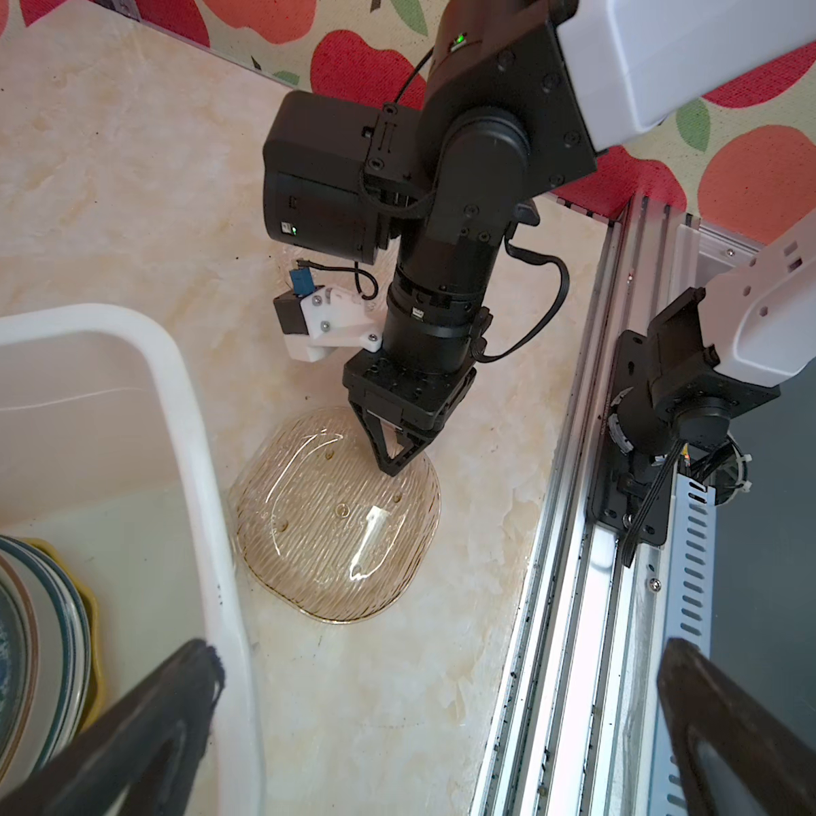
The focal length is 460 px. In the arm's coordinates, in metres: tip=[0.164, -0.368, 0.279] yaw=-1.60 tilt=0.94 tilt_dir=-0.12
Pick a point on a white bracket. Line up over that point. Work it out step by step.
White bracket: pixel (328, 326)
Where the gripper would land: (382, 652)
Offset right in the picture: about -0.049 m
Offset up in the picture: about 0.184 m
Picture right, in the arm's axes = (cos(yaw), sin(yaw)) = (cos(-1.60), sin(-1.60)) = (-0.029, -1.000)
Picture up, in the arm's axes = (-sin(yaw), cos(yaw)) = (1.000, -0.029)
Move = offset right * picture right + offset up * picture up = -0.049 * (-0.029, -1.000) + 0.184 * (1.000, -0.029) = (0.185, 0.044) m
Goal = tip + move = (0.164, -0.368) + (0.185, 0.044) = (0.349, -0.324) m
Length of the move = sqrt(0.185^2 + 0.044^2) = 0.190 m
Already lined up (within 0.02 m)? 0.190 >= 0.02, so no
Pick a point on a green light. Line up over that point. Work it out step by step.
Green light: pixel (460, 38)
Where the gripper would land: (382, 652)
Offset right in the picture: about 0.012 m
Offset up in the picture: about 0.208 m
Picture right, in the arm's axes = (cos(yaw), sin(yaw)) = (cos(-1.60), sin(-1.60)) = (-0.029, -1.000)
Picture up, in the arm's axes = (-sin(yaw), cos(yaw)) = (1.000, -0.029)
Move = offset right * picture right + offset up * picture up = 0.012 * (-0.029, -1.000) + 0.208 * (1.000, -0.029) = (0.208, -0.018) m
Goal = tip + move = (0.164, -0.368) + (0.208, -0.018) = (0.372, -0.386) m
Length of the move = sqrt(0.208^2 + (-0.018)^2) = 0.209 m
Already lined up (within 0.02 m)? 0.209 >= 0.02, so no
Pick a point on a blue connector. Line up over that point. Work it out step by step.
Blue connector: pixel (303, 279)
Where the gripper would land: (382, 652)
Offset right in the picture: about -0.065 m
Offset up in the picture: about 0.200 m
Picture right, in the arm's axes = (cos(yaw), sin(yaw)) = (cos(-1.60), sin(-1.60)) = (-0.029, -1.000)
Picture up, in the arm's axes = (-sin(yaw), cos(yaw)) = (1.000, -0.029)
Move = offset right * picture right + offset up * picture up = -0.065 * (-0.029, -1.000) + 0.200 * (1.000, -0.029) = (0.202, 0.059) m
Goal = tip + move = (0.164, -0.368) + (0.202, 0.059) = (0.366, -0.309) m
Length of the move = sqrt(0.202^2 + 0.059^2) = 0.210 m
Already lined up (within 0.02 m)? 0.210 >= 0.02, so no
